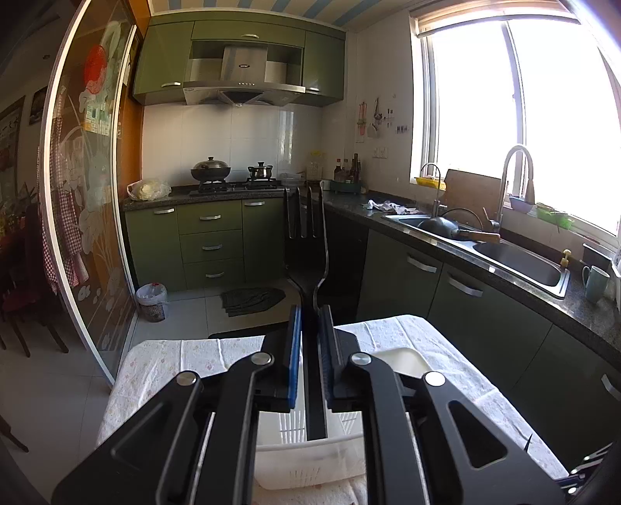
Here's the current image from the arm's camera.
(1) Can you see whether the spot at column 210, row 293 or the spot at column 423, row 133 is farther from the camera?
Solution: spot at column 210, row 293
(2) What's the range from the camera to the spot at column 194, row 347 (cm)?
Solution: 35.9
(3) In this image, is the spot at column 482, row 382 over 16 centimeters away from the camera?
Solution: yes
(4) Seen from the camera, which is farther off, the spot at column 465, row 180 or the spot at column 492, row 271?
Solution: spot at column 465, row 180
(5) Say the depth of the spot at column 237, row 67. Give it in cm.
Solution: 141.6
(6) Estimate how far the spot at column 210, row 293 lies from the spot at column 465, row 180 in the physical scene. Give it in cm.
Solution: 194.9
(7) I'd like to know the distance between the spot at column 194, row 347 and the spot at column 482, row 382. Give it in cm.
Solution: 49.7
